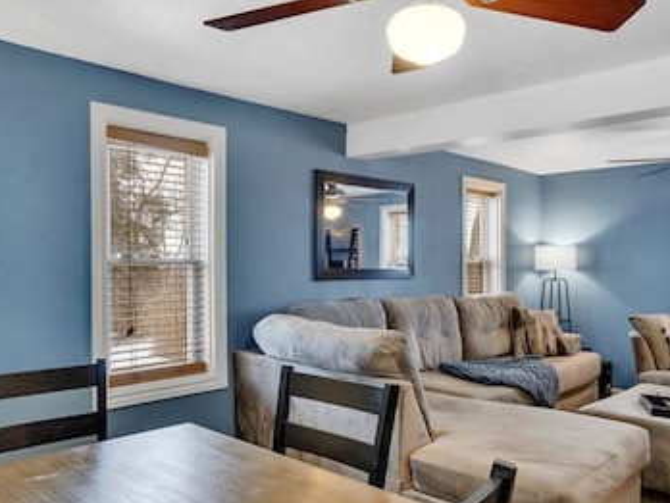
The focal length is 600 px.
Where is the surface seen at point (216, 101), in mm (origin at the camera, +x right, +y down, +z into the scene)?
(-704, -897, 3663)

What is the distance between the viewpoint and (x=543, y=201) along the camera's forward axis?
6.75m

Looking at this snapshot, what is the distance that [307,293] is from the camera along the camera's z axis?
4.15 meters

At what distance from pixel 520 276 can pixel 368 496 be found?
210 inches

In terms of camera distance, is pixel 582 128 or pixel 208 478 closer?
pixel 208 478

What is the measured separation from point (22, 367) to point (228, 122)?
1.78 m

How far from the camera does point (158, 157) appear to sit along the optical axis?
11.3 feet

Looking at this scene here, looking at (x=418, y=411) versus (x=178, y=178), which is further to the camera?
(x=178, y=178)

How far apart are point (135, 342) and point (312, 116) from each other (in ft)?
6.27

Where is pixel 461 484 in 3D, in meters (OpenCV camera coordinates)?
(0.53, 0.97, 2.44)

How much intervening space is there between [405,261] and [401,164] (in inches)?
31.3

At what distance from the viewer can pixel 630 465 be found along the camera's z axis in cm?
261

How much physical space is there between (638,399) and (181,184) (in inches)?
122

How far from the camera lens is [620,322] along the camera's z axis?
6054 mm

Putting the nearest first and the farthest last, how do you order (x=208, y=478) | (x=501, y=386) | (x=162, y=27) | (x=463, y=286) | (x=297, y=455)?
1. (x=208, y=478)
2. (x=162, y=27)
3. (x=297, y=455)
4. (x=501, y=386)
5. (x=463, y=286)

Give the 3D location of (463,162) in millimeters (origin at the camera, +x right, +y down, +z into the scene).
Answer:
(1209, -825, 5589)

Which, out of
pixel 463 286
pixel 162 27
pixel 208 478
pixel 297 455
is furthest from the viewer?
pixel 463 286

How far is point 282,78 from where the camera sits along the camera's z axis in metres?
3.33

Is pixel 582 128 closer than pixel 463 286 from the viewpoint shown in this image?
Yes

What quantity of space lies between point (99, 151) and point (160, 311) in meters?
0.94

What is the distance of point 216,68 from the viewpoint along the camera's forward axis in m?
3.17

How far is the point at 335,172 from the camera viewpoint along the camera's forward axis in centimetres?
435

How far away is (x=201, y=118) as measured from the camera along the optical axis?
359 centimetres
